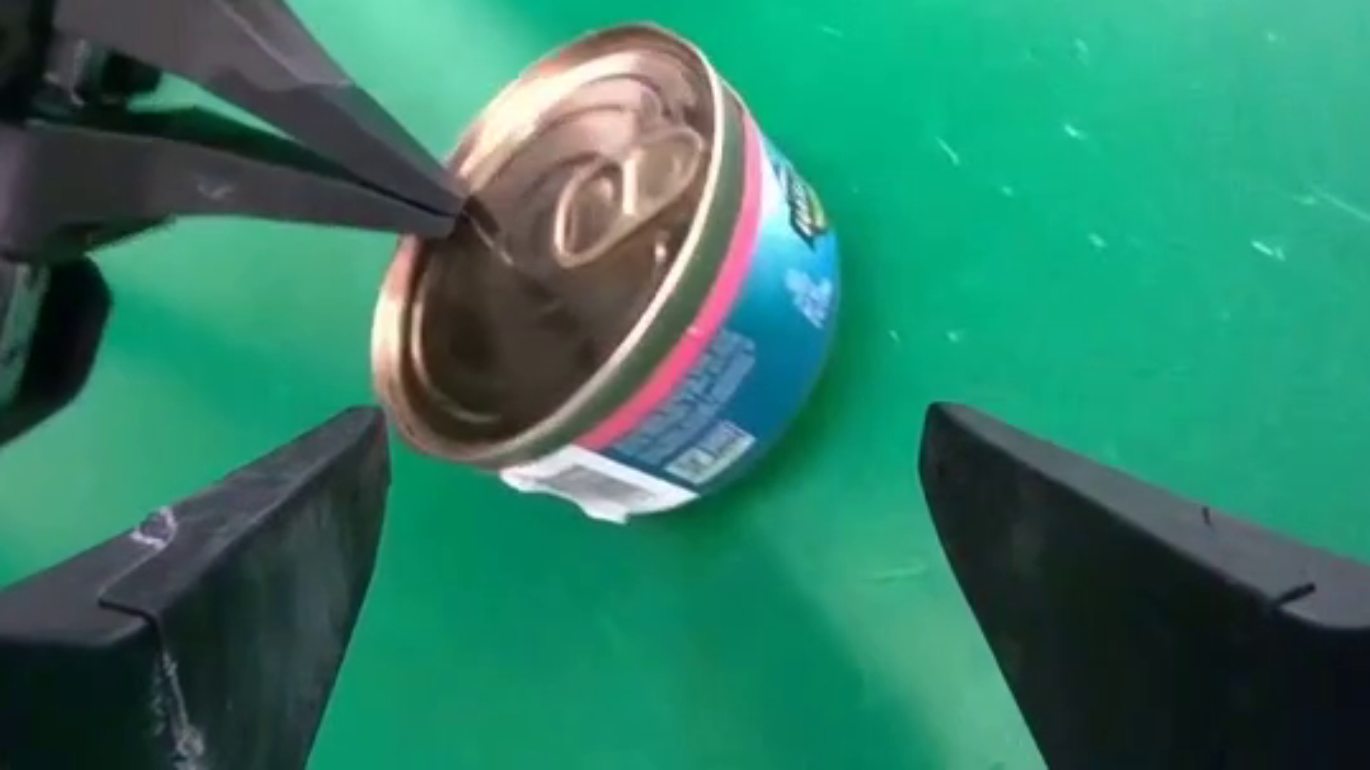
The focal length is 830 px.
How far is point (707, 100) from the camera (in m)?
0.132
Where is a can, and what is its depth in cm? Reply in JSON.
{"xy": [603, 329], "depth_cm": 13.2}
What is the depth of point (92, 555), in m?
0.067
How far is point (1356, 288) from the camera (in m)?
0.117
